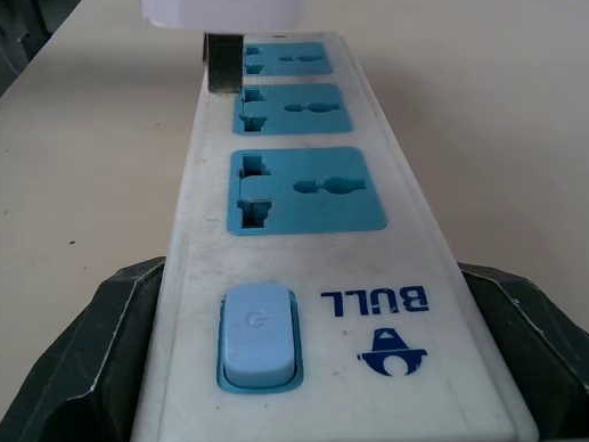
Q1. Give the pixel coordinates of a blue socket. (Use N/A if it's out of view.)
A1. <287, 57>

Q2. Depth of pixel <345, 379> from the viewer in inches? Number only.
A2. 2.5

